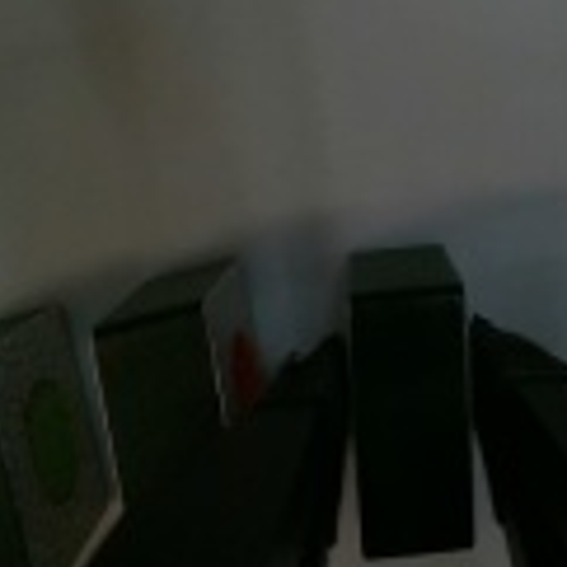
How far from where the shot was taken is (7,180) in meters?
0.164

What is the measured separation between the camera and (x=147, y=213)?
16.1cm

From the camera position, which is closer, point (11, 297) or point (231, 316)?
point (231, 316)

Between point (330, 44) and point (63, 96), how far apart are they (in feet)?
0.185

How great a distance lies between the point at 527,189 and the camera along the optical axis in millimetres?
151

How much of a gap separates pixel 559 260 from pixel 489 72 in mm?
34

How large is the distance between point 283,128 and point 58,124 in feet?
0.155

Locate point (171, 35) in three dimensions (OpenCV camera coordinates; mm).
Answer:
(-23, -38, 155)

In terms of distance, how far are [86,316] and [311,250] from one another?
0.165 feet

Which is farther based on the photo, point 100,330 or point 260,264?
point 260,264

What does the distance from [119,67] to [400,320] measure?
74 millimetres

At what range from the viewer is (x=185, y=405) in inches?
5.13

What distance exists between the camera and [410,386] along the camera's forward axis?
0.123 m

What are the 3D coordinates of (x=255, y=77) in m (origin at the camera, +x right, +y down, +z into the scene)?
(-0.005, -0.032, 0.154)

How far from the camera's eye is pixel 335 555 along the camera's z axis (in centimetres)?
16.8

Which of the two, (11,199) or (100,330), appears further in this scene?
(11,199)

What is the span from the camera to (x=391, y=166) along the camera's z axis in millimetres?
154

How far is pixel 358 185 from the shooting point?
155 millimetres

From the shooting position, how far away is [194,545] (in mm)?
80

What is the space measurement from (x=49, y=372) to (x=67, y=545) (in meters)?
0.026

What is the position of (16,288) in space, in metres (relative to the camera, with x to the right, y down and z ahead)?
(-0.057, 0.001, 0.167)
